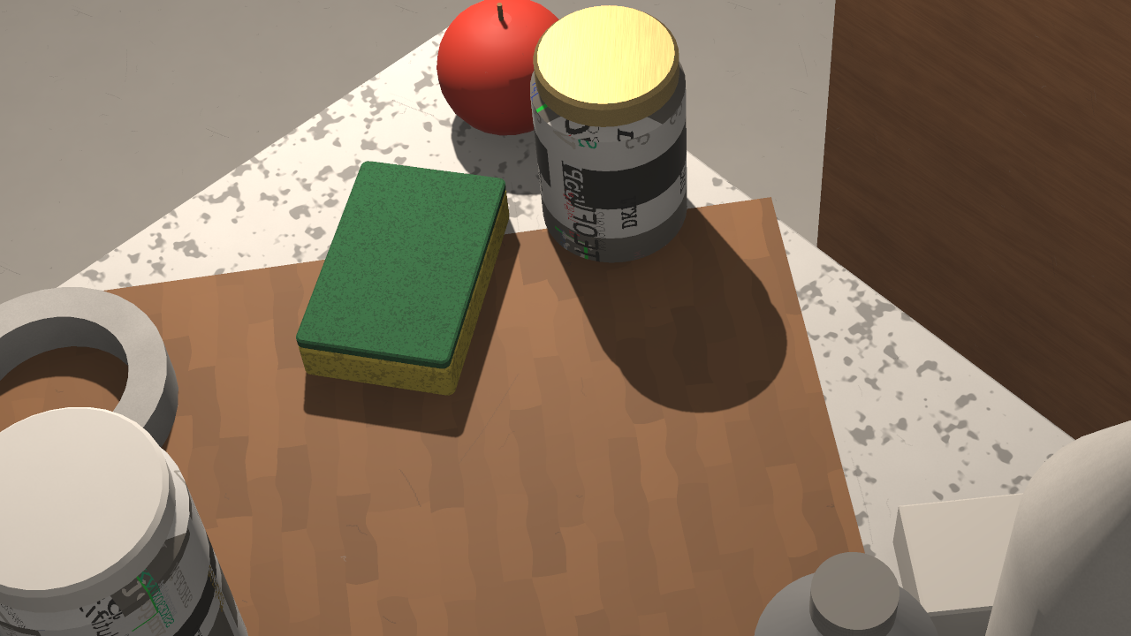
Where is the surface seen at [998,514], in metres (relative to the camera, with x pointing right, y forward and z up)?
(0.182, 0.788, -0.083)

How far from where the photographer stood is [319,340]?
86.9 cm

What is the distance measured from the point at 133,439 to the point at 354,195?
252 mm

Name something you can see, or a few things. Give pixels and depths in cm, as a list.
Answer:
- jar (611, 132): 84.6 cm

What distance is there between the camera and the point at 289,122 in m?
2.000

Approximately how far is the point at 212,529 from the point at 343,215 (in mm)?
169

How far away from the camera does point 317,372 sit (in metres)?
0.888

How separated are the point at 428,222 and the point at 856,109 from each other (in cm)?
57.5

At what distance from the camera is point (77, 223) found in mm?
1932

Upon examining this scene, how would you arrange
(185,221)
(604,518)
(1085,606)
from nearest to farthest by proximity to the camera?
1. (1085,606)
2. (604,518)
3. (185,221)

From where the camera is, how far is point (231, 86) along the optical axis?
2038mm

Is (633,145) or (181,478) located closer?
(181,478)

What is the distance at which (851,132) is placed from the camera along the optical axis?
1420mm

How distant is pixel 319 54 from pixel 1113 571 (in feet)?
5.372

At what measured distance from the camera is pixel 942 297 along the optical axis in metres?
1.458

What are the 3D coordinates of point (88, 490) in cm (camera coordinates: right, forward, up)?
(-17.5, 68.7, -6.3)

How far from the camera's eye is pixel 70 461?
69.6 cm

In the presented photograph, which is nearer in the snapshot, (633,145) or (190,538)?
(190,538)
